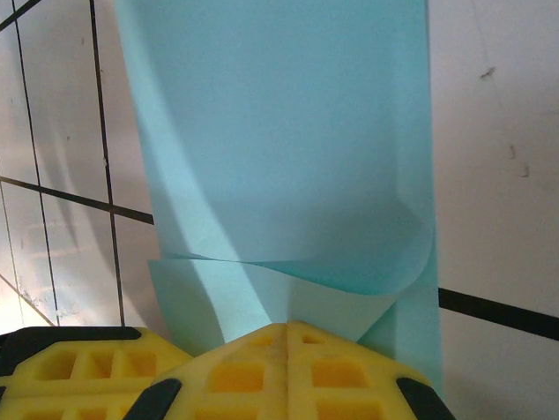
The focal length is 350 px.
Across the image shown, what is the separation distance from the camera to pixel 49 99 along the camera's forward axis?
18.4cm

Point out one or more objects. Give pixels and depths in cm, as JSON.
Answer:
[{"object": "paper", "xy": [279, 131], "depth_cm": 8.8}]

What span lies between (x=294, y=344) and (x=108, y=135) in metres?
0.121

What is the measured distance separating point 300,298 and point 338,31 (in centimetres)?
6.4

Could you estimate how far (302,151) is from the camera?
8.4cm

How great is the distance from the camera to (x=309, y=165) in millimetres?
83

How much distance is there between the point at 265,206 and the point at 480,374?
0.061 meters

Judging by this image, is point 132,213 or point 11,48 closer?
point 132,213

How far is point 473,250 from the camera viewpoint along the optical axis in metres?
0.063

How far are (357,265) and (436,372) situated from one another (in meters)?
0.027

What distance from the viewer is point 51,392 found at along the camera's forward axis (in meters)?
0.096

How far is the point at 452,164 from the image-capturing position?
0.206ft

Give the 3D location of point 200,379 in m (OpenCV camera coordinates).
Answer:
(-0.015, 0.031, 0.064)

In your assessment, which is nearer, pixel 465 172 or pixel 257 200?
pixel 465 172

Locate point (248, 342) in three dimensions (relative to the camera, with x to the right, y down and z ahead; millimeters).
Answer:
(-7, 30, 78)

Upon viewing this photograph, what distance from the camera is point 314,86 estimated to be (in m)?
0.079

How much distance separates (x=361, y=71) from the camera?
71 mm
